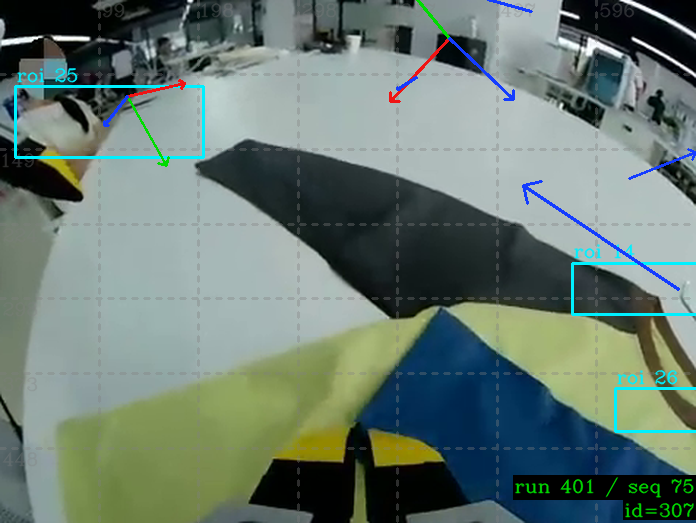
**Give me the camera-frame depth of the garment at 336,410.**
around 122mm

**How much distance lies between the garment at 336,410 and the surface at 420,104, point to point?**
around 517mm

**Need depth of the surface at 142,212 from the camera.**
around 266mm

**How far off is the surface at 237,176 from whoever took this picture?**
around 295mm

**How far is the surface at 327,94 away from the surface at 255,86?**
around 229mm

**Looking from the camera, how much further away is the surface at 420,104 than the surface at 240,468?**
around 381mm

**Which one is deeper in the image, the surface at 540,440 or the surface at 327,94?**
the surface at 327,94

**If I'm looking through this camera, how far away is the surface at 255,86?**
around 634mm

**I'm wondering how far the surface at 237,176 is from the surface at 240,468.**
around 265mm

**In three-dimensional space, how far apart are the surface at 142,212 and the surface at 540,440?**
around 369mm

